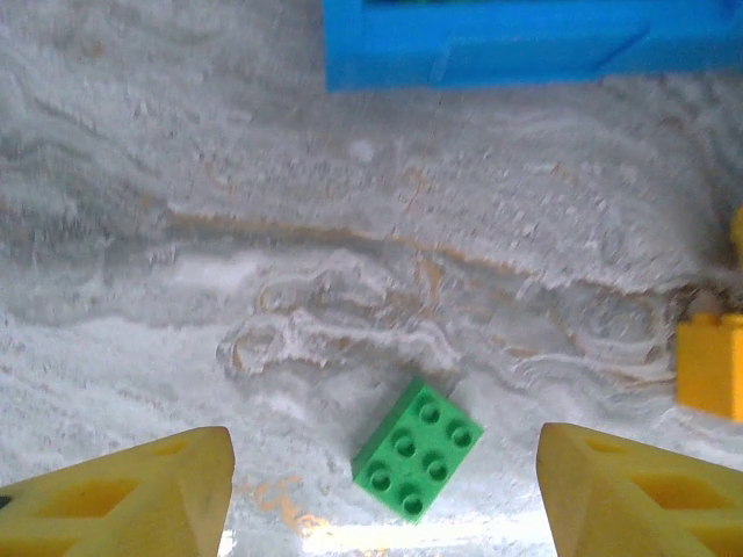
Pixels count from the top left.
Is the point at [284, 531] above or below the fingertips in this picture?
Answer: below
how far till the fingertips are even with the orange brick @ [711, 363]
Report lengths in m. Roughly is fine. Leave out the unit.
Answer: 0.09
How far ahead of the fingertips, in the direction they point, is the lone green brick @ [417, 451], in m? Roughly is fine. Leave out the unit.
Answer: 0.06
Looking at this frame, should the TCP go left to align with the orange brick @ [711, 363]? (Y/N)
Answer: N
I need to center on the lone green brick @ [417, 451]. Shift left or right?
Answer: right
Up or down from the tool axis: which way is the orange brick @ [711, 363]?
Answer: down
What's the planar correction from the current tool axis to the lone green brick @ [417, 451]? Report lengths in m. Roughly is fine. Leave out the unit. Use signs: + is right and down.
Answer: 0.01, 0.07
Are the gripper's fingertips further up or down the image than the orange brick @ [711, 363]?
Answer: down
